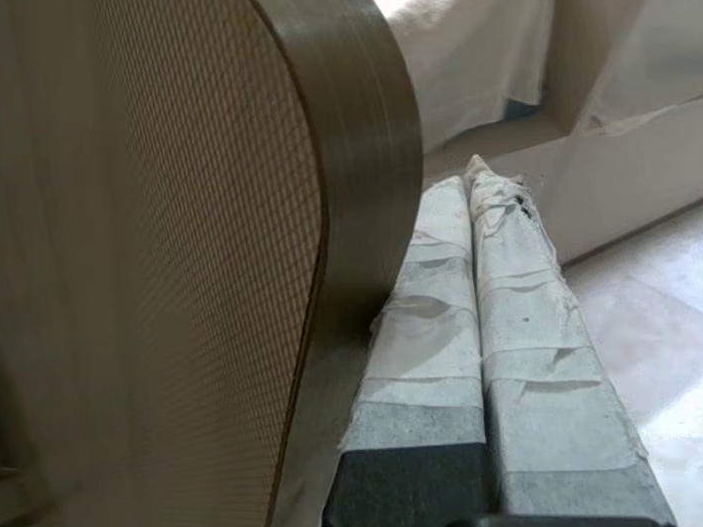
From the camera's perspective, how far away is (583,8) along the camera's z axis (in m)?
0.928

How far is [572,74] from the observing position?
99.1 cm

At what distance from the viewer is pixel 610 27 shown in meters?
0.914

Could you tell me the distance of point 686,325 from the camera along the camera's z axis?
150.1 cm

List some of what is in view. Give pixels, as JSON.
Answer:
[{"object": "open door", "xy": [172, 167]}]

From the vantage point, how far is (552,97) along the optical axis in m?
1.032

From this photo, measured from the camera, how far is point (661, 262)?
1.652m

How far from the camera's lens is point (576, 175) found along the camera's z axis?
3.761 feet
